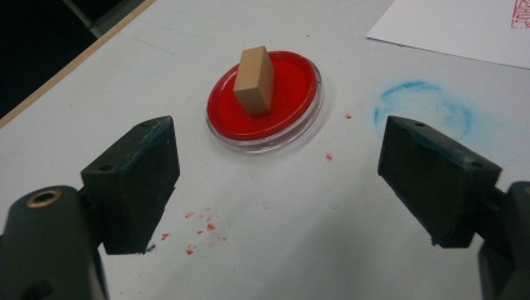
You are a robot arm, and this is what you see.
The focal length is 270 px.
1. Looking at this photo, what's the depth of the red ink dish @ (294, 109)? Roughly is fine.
Approximately 16 centimetres.
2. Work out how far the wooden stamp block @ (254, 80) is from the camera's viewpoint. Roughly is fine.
Approximately 15 centimetres.
